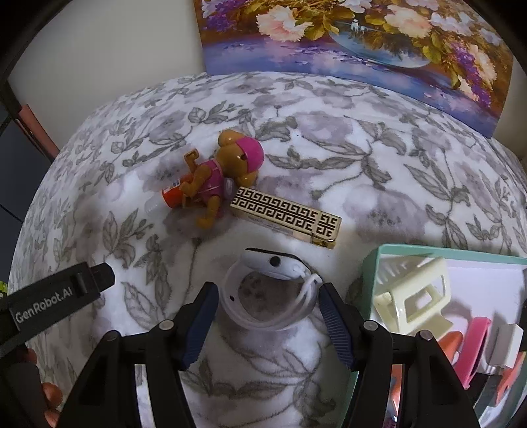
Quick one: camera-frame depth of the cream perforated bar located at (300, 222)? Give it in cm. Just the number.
13.5

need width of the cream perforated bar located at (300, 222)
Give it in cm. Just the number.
2.3

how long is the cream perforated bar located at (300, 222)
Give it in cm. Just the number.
7.8

